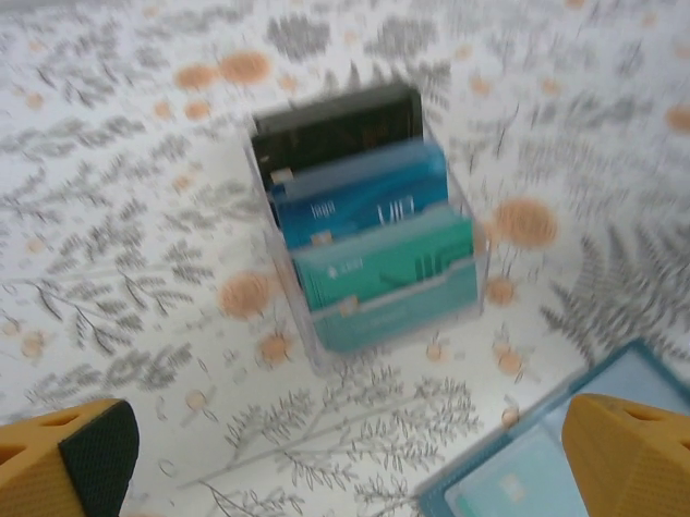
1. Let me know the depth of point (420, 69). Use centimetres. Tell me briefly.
The camera is separated from point (420, 69) by 35.7 cm.
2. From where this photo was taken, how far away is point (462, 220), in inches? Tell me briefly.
The estimated depth of point (462, 220) from the camera is 8.8 in.
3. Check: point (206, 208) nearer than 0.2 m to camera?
No
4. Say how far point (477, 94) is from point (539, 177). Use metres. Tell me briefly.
As the crow flies, point (477, 94) to point (539, 177) is 0.090 m.
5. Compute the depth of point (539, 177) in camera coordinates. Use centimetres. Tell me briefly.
The depth of point (539, 177) is 30.6 cm.
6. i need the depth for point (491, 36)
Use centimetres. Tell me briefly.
The camera sees point (491, 36) at a depth of 38.1 cm.
